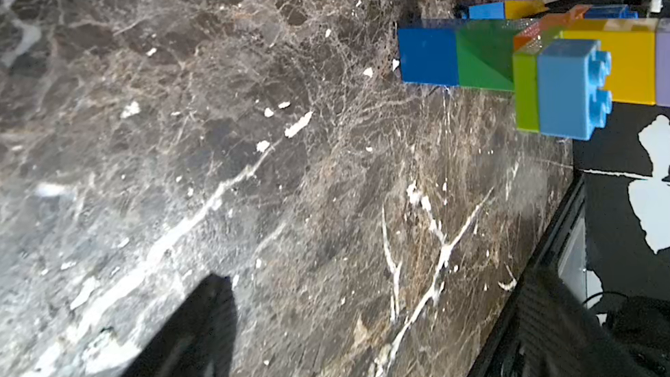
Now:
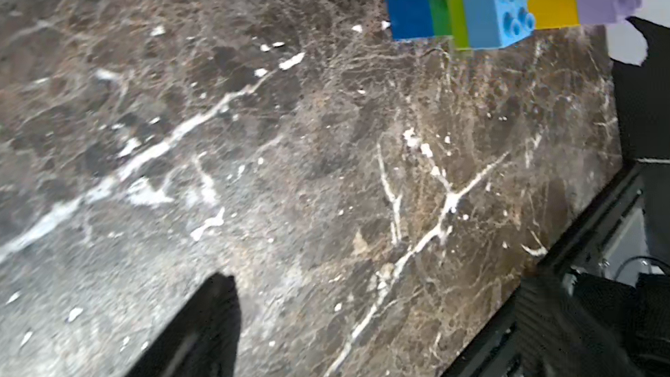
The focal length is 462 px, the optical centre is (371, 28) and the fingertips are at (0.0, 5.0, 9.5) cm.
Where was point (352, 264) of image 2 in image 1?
[352, 359]
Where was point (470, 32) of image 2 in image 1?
[543, 113]
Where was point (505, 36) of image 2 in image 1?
[588, 122]
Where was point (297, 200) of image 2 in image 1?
[298, 300]
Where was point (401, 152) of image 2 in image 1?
[403, 211]
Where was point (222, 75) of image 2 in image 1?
[216, 159]
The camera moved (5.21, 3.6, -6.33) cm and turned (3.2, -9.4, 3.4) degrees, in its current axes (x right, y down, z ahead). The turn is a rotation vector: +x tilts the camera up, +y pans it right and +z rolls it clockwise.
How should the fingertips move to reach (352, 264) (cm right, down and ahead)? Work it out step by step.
Match in image 1: (352, 359)
Lens distortion: small
Without the rotation = (352, 359) rotated by (-3.2, 9.4, -3.4) degrees = (451, 402)
Parallax in y = 402 − 264 = 138 px
Pixels from centre = 402 − 28 = 374 px
Depth = (focal length × move down − pixels from centre × move ahead) ÷ parallax = (462 × 3.6 − 374 × (-6.33)) ÷ 138 = (1663.2 − (-2367.42)) ÷ 138 = 4030.62 ÷ 138 = 29.2 cm
Right of the camera ≈ -1.2 cm
Down from the camera ≈ 14.0 cm
From the fingertips = (right, down, depth) − fingertips = (-1.2, 14.0, 29.2) − (0.0, 5.0, 9.5) = (-1.2, 9.0, 19.7) cm
Would the fingertips close on that exact spot? no
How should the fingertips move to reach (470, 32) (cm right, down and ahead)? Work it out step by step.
Match in image 1: (543, 113)
Lens distortion: small
Without the rotation = (543, 113) rotated by (-3.2, 9.4, -3.4) degrees = (645, 134)
Parallax in x = 645 − 470 = 175 px
Pixels from centre = 645 − 371 = 274 px
Depth = (focal length × move right − pixels from centre × move ahead) ÷ parallax = (462 × 5.21 − 274 × (-6.33)) ÷ 175 = (2407.02 − (-1734.42)) ÷ 175 = 4141.44 ÷ 175 = 23.7 cm
Right of the camera = (x − centre x) × depth ÷ focal length = (470 − 371) × 23.7 ÷ 462 = 5.1 cm
Down from the camera = (y − centre y) × depth ÷ focal length = (32 − 28) × 23.7 ÷ 462 = 0.2 cm
From the fingertips = (right, down, depth) − fingertips = (5.1, 0.2, 23.7) − (0.0, 5.0, 9.5) = (5.1, -4.8, 14.2) cm
Would the fingertips close on that exact spot? no
